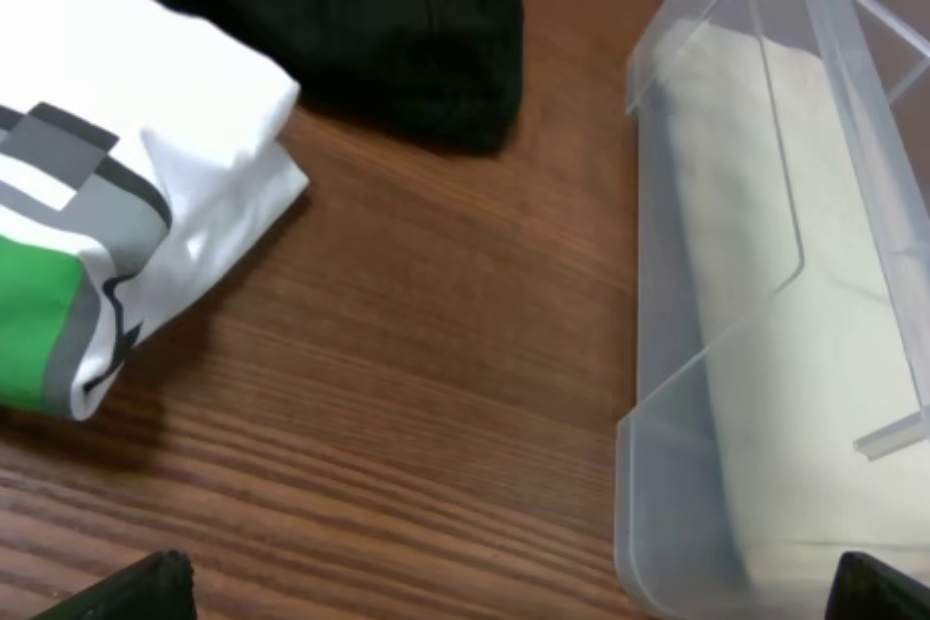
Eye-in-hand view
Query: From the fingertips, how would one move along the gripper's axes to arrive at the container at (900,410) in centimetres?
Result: Right 8.2 cm, up 0.0 cm, forward 4.9 cm.
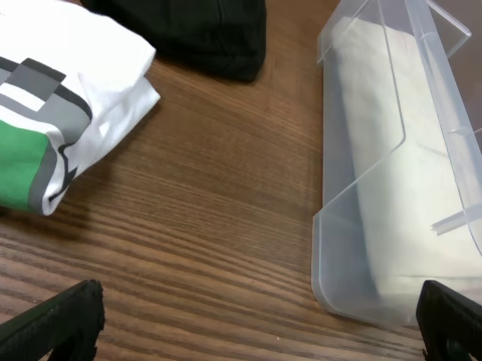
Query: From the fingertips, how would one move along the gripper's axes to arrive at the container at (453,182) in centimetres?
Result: Right 8.4 cm, up 1.0 cm, forward 5.7 cm.
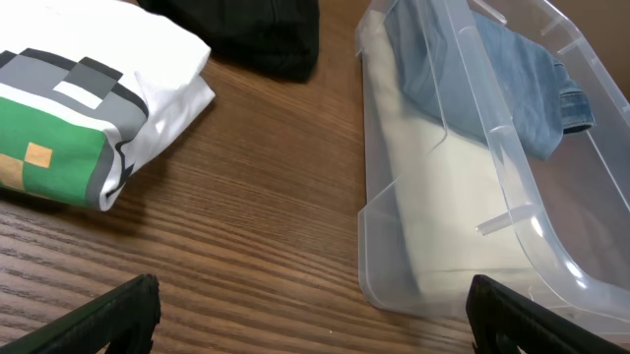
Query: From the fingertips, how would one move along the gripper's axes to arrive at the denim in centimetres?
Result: Right 24.3 cm, up 0.1 cm, forward 26.8 cm.
